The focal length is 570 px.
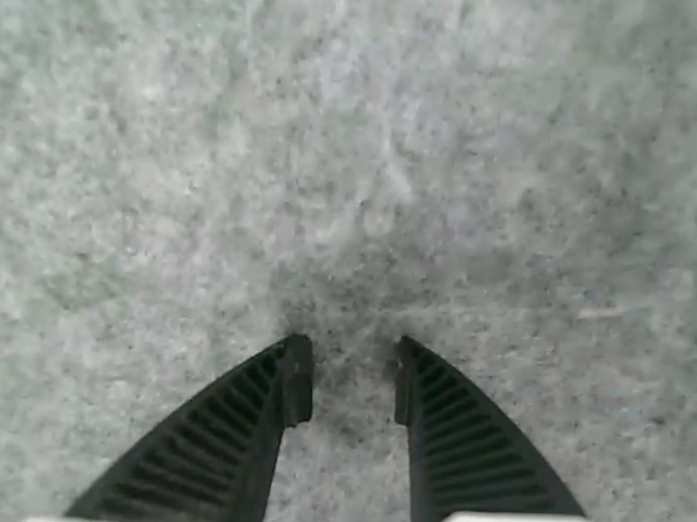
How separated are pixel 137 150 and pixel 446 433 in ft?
0.26

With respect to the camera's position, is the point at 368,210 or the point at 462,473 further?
the point at 368,210

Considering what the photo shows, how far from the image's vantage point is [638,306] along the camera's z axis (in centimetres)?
12.4

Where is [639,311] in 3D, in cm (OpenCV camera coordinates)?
(6.2, 1.1, 12.4)

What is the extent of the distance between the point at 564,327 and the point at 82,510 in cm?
9.7

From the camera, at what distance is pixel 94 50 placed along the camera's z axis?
10.6cm

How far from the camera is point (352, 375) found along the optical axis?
0.13 meters

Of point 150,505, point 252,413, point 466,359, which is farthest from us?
point 466,359

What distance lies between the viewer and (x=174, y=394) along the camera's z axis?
4.97 inches

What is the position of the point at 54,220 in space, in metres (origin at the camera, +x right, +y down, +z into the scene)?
(-0.059, -0.008, 0.114)

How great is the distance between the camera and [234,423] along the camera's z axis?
0.10 m

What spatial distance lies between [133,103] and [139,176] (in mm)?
14

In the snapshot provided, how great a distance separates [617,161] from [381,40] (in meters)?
0.05

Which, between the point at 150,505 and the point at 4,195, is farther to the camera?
the point at 4,195

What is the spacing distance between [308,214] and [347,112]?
0.02 meters

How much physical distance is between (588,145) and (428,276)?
0.04 metres

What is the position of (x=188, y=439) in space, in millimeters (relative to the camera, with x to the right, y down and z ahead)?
(-26, 29, 94)

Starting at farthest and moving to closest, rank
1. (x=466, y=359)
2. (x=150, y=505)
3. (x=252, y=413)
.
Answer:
(x=466, y=359)
(x=252, y=413)
(x=150, y=505)

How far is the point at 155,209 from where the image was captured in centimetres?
11.5

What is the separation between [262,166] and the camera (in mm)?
113

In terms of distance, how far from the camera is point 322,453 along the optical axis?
0.432 ft

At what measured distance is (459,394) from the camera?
0.11m

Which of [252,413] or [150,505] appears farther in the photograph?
[252,413]
